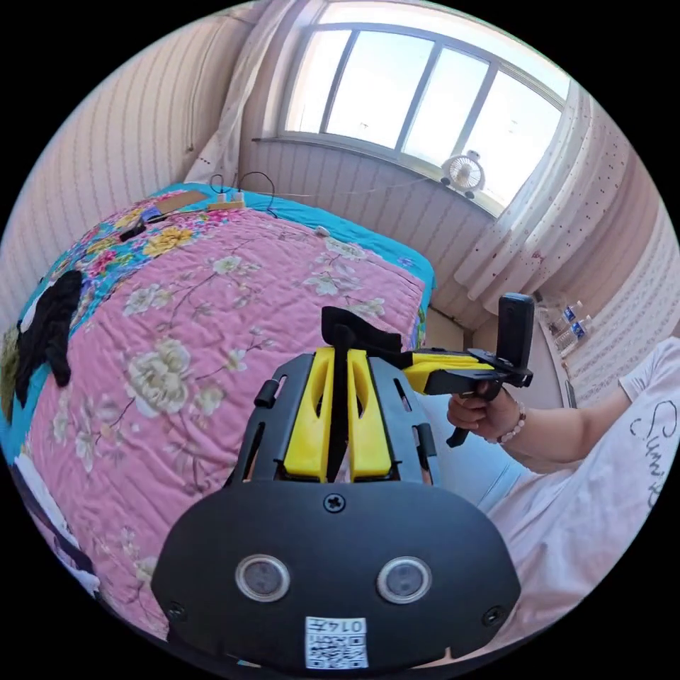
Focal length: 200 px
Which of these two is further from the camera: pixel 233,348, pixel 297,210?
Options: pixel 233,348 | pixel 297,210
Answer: pixel 297,210
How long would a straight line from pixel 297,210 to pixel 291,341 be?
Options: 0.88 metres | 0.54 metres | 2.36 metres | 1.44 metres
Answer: 0.88 metres
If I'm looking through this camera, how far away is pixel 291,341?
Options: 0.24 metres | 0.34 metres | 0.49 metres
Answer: 0.49 metres
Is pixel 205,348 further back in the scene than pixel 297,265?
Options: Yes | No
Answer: No
